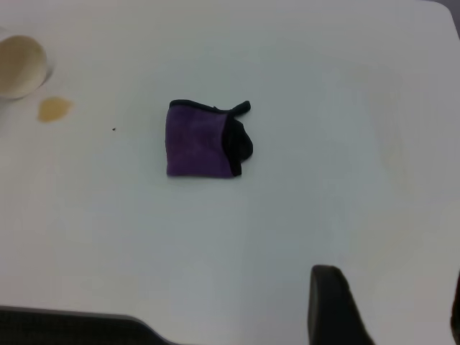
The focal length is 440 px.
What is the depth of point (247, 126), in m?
0.60
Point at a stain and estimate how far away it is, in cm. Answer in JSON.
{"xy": [53, 108], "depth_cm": 60.7}
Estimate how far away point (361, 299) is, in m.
0.48
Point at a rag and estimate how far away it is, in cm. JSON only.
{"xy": [202, 139], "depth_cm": 57.0}
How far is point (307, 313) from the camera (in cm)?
46.9
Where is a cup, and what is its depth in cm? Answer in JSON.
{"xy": [19, 64], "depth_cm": 62.0}
